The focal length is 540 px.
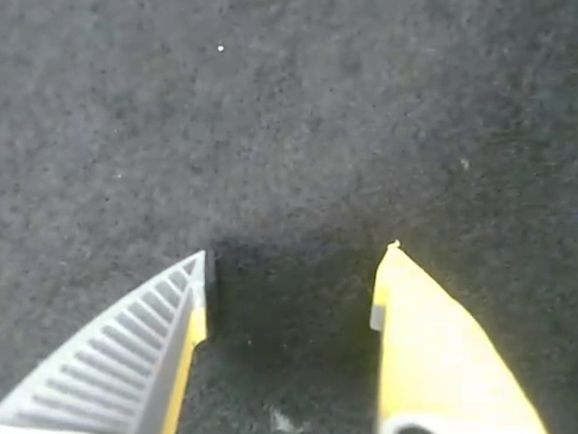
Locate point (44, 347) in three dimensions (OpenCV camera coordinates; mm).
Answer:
(-59, 32, 129)

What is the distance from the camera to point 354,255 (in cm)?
12.9

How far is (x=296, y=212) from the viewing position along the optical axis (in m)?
0.124

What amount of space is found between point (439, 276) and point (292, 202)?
0.039 metres

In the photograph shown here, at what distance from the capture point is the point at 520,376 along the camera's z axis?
5.62 inches

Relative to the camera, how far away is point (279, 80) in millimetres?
115

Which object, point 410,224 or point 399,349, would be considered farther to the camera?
point 410,224

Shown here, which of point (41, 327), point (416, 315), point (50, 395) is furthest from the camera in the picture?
point (41, 327)

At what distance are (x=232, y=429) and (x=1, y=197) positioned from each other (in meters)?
0.079

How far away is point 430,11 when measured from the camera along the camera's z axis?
4.51 inches

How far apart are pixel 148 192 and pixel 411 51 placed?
65 mm

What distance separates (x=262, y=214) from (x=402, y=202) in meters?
0.032

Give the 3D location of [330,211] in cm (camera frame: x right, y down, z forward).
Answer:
(0.9, -0.1, 12.5)

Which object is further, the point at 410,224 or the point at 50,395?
the point at 410,224

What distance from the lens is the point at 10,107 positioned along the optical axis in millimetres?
111

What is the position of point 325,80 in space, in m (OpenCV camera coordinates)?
(0.008, -0.029, 0.116)

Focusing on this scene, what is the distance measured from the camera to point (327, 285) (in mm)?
130

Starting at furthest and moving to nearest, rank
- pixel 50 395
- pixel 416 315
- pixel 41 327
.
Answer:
pixel 41 327
pixel 416 315
pixel 50 395

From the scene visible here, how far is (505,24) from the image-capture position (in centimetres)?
11.7

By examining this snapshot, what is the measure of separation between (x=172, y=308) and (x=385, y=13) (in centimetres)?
7.4

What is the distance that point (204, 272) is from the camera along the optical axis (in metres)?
0.116

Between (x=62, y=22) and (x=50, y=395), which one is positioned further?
(x=62, y=22)

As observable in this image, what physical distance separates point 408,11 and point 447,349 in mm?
68
